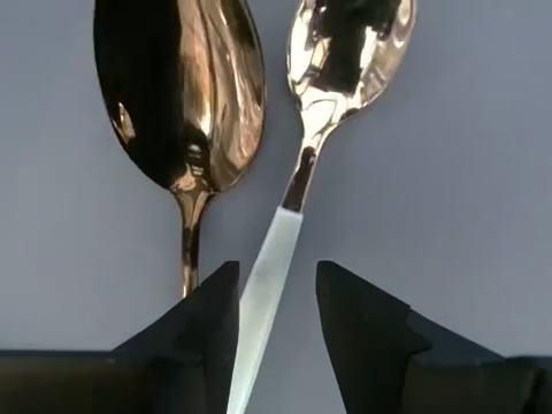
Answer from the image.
The gripper backs away from the silver spoon at pixel (332, 93) by moving to the left.
The darker spoon at pixel (178, 98) is placed, relative to the silver spoon at pixel (332, 93), to the left in this shot.
Gripper direction (vertical, image) to get closer to the darker spoon at pixel (178, 98): up.
